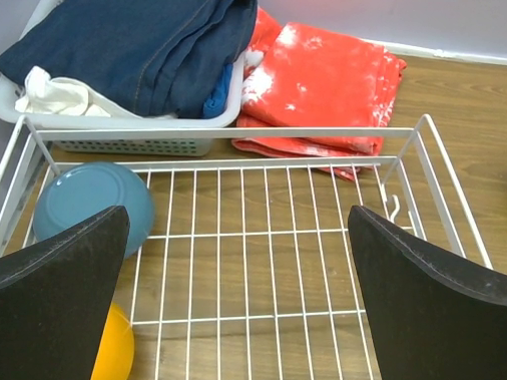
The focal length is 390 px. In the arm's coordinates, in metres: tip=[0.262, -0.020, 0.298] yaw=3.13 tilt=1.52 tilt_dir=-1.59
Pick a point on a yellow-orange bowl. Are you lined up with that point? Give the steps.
Yellow-orange bowl: at (111, 358)
Where the gripper would land if it went straight down: (224, 364)
Error right in the image: about -0.088 m
Error up in the image: about -0.010 m
Image right, in the arm's axes = (cos(yaw), sin(yaw)) = (cos(3.13), sin(3.13)) = (-1.000, 0.012)
Image up, in the arm's axes = (-sin(yaw), cos(yaw)) = (-0.012, -1.000)
Move = error right * image right + error up * image up = -0.088 * (-1.000, 0.012) + (-0.010) * (-0.012, -1.000) = (0.088, 0.009) m
New position = tip + move = (0.262, -0.020) + (0.088, 0.009) = (0.350, -0.011) m
Length of the move = sqrt(0.088^2 + 0.009^2) = 0.088 m
Lined up (within 0.02 m)? 0.088 >= 0.02, so no
